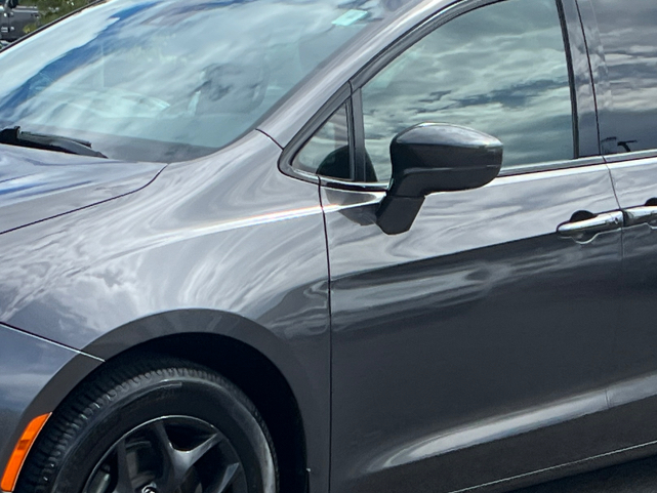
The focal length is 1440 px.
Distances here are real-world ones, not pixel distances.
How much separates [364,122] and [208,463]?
99 cm

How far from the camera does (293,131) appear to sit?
3660 millimetres

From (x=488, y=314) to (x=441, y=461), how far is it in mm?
418

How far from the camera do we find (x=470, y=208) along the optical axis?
12.8 ft

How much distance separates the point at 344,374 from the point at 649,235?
1216 mm

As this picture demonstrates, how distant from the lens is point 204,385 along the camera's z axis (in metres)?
3.32

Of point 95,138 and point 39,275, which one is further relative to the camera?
point 95,138

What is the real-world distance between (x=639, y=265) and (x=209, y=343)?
4.93 feet

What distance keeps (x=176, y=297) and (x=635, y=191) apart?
167cm

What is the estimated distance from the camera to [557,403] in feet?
13.6

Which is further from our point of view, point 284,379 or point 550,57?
point 550,57

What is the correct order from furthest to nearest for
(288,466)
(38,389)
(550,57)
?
(550,57), (288,466), (38,389)

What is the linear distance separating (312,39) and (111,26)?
92cm

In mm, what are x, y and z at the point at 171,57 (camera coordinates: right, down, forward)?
(-450, -540, 4154)

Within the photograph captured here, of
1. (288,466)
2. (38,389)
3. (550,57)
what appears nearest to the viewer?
(38,389)

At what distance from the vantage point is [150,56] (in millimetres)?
4215

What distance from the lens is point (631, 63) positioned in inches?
176

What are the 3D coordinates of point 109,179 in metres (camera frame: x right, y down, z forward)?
(-0.53, -0.16, 3.46)

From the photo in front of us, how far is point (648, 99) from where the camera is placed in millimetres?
4487

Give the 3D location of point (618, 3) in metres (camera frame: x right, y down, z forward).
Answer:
(0.89, -0.74, 4.50)

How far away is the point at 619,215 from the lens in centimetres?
424

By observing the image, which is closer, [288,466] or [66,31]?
[288,466]

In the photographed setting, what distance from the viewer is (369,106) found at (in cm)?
381
